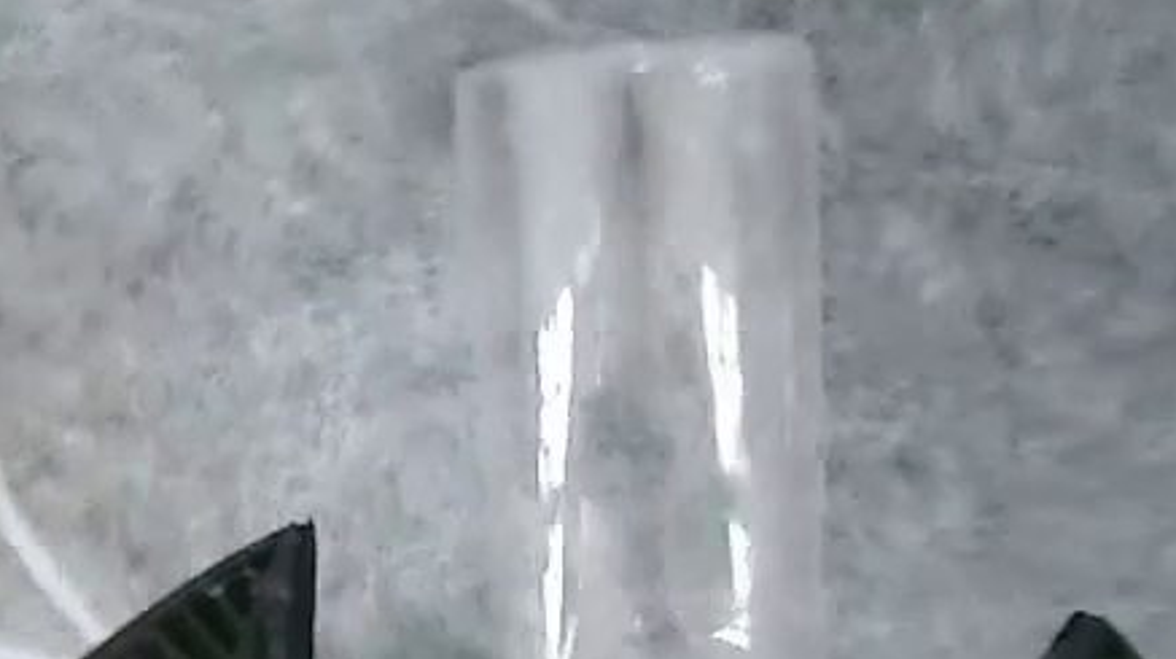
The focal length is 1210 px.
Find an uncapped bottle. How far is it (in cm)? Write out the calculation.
Position in the image: (652, 404)
Edge pixels: (483, 483), (822, 478)
Apparent size = √((822 − 483)² + (483 − 478)²) = 339 px
True size ≈ 4.9 cm
Depth = focal length × true size / apparent size = 1210 × 4.9 / 339 = 17.5 cm
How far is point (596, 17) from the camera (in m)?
0.17
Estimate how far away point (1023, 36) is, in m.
0.15
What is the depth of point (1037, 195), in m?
0.16
